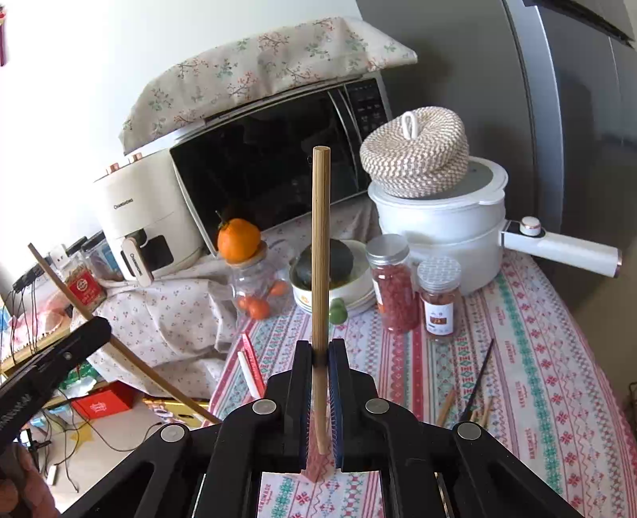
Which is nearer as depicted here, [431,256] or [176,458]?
[176,458]

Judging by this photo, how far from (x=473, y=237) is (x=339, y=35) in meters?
0.458

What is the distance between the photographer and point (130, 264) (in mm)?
547

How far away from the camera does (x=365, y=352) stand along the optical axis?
43.3cm

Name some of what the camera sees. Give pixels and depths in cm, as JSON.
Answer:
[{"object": "white utensil", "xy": [248, 373], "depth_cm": 29.8}, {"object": "white pot", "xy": [442, 223], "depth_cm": 37.9}, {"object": "pink basket", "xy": [317, 466], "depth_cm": 28.8}, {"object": "patterned tablecloth", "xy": [538, 359], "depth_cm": 30.9}]

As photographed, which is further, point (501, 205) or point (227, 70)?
point (227, 70)

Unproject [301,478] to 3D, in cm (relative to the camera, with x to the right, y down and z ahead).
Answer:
(-2.1, 23.5, 26.8)

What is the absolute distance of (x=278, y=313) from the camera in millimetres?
569

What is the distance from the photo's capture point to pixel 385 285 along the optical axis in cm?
39.9

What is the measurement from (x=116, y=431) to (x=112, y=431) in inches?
1.01

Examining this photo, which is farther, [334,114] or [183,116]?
[334,114]

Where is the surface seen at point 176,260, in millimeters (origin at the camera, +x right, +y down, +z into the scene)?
(-342, -17, 644)

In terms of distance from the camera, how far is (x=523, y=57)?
0.319m

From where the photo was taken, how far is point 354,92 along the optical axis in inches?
20.75

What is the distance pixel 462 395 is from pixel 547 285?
26.5 centimetres

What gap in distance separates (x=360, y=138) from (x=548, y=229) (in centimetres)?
43.9

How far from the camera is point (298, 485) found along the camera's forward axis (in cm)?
28.0

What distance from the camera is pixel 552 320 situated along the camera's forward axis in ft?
1.130
